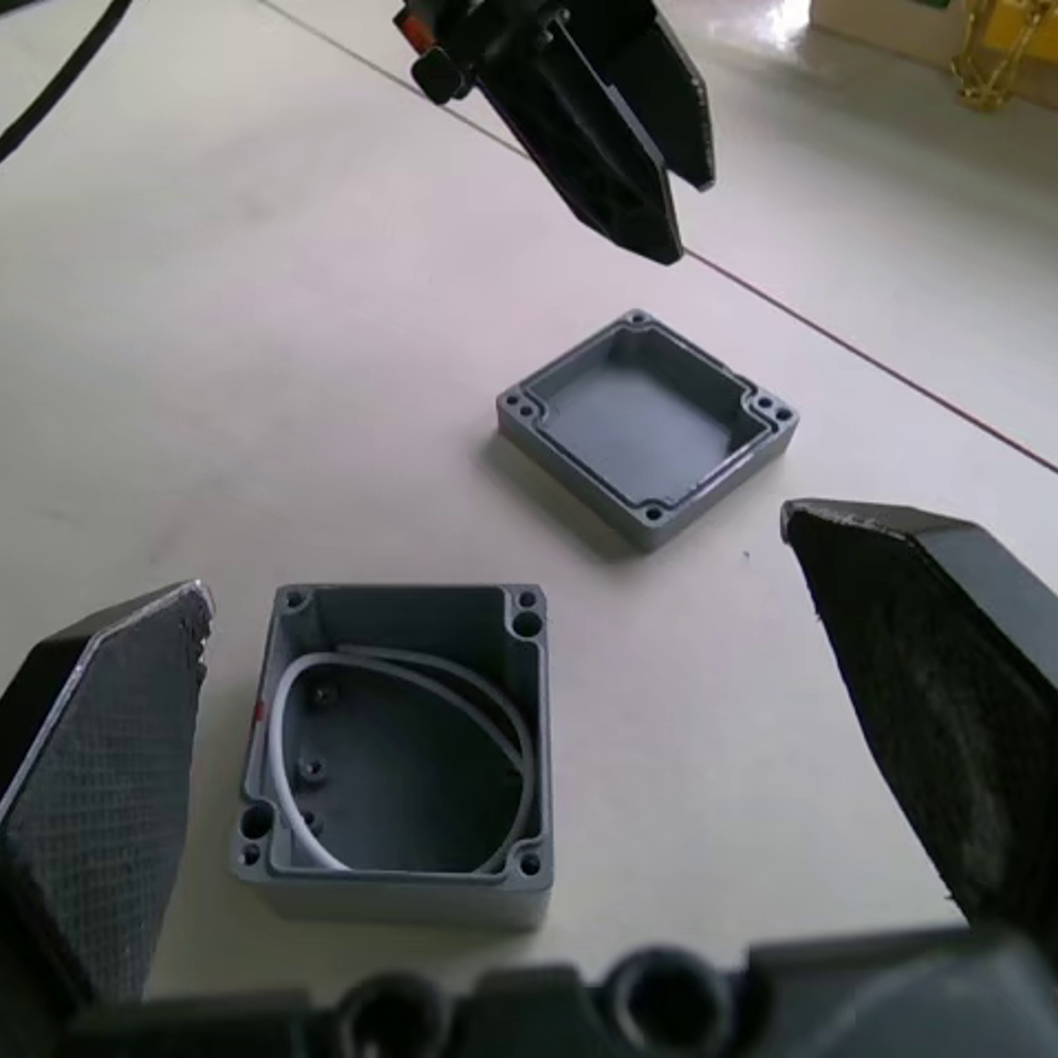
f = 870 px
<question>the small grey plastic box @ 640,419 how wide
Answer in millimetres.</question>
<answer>approximately 77 millimetres</answer>
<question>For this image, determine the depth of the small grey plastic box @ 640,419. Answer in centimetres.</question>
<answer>approximately 30.2 centimetres</answer>
